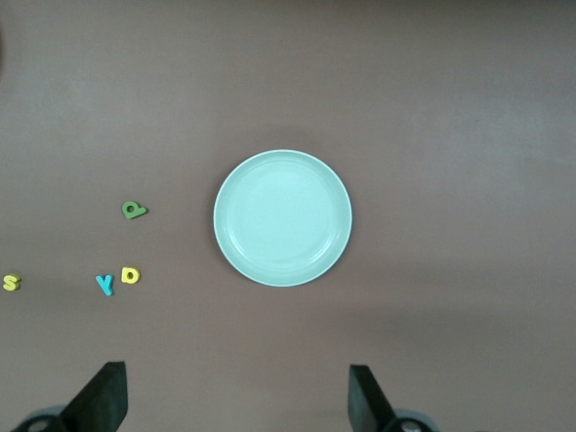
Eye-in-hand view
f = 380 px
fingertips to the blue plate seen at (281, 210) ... 0.406 m.
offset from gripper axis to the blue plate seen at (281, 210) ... Right 0.038 m, up 0.051 m.
